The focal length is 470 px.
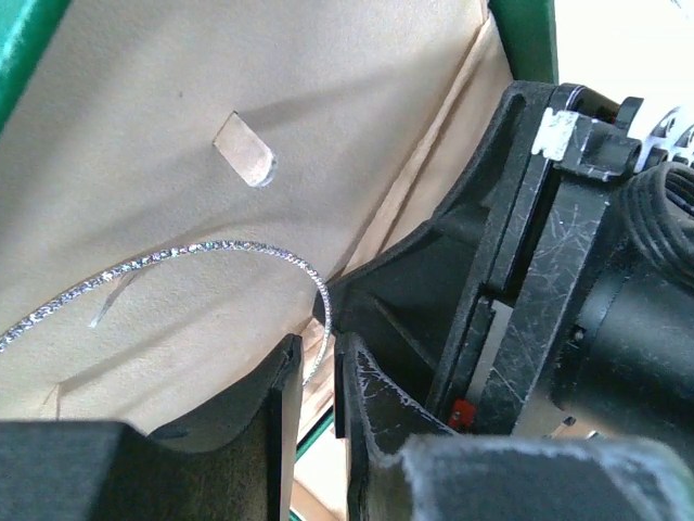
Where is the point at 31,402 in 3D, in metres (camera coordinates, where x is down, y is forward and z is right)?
(0.037, 0.119, -0.082)

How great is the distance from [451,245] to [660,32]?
17.6cm

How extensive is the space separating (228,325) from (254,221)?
0.147 feet

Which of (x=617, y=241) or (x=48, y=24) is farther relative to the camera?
(x=617, y=241)

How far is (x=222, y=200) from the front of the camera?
0.125 m

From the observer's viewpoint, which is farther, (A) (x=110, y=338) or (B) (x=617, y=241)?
(A) (x=110, y=338)

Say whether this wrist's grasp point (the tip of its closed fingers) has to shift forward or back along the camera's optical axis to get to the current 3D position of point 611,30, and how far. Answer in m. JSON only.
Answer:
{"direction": "forward", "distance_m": 0.075}

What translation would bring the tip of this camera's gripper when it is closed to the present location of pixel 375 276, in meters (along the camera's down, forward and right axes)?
(-0.021, 0.015, 0.017)

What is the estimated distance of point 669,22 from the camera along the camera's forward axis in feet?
0.712

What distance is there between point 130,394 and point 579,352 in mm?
133

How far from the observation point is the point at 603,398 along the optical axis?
0.101m

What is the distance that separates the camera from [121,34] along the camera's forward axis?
2.98 inches

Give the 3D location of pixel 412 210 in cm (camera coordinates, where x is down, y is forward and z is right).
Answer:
(-2.1, 19.3, 2.7)

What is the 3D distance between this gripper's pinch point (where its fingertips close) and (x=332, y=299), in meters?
0.035

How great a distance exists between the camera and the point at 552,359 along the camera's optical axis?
0.335 feet

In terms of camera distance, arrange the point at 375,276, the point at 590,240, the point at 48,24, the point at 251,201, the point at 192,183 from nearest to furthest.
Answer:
the point at 48,24 < the point at 590,240 < the point at 192,183 < the point at 251,201 < the point at 375,276

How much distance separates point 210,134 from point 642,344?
0.339 ft

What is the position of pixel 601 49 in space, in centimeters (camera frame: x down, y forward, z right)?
(-10.3, 22.5, 12.4)

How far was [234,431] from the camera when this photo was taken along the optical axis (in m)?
0.072

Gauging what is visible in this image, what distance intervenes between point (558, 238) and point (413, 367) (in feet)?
0.229

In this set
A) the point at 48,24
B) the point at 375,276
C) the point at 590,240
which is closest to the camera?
the point at 48,24

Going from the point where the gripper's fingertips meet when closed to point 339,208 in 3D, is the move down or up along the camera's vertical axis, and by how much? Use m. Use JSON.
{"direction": "up", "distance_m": 0.045}

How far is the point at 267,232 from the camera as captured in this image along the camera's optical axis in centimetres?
14.8

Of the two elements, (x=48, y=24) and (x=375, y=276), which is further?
(x=375, y=276)

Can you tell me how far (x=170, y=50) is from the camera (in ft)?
0.277

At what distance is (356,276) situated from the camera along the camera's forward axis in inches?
6.69

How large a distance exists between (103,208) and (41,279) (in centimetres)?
2.0
